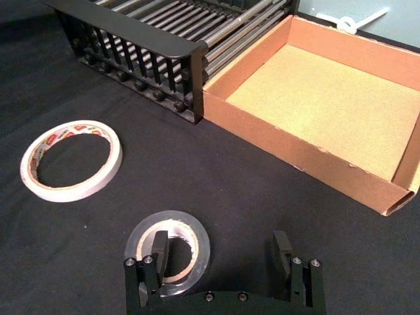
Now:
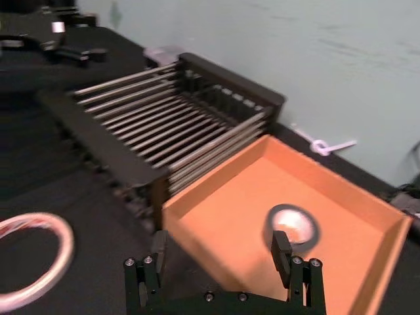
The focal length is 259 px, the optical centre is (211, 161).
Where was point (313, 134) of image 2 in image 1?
[337, 12]
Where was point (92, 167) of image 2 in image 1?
[117, 76]
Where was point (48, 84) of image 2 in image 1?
[41, 11]
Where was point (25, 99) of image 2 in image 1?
[22, 28]
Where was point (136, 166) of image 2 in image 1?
[170, 42]
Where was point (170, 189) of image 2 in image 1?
[206, 72]
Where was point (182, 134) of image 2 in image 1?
[198, 33]
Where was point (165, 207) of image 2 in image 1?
[205, 88]
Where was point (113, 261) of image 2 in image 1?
[163, 150]
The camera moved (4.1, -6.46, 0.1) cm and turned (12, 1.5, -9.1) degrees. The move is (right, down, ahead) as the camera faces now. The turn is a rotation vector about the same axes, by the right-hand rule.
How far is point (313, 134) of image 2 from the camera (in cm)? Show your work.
In image 1: (337, 12)
Lens distortion: small
Without the rotation = (337, 12) rotated by (-12, -1.5, 9.1) degrees = (335, 97)
Parallax in y = 97 - 134 = -37 px
Pixels from centre = 97 - 161 = -64 px
Depth = (focal length · move down - pixels from centre · move ahead) / parallax = (259 · (-6.46) - (-64) · 0.1) / (-37) = (-1673.14 - (-6.4)) / (-37) = -1666.74 / (-37) = 45.0 cm
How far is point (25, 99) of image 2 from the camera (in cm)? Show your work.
In image 1: (22, 28)
Lens distortion: small
Without the rotation = (22, 28) rotated by (-12, -1.5, 9.1) degrees = (47, 63)
Parallax in y = 63 - 99 = -36 px
Pixels from centre = 63 - 161 = -98 px
Depth = (focal length · move down - pixels from centre · move ahead) / parallax = (259 · (-6.46) - (-98) · 0.1) / (-36) = (-1673.14 - (-9.8)) / (-36) = -1663.34 / (-36) = 46.2 cm
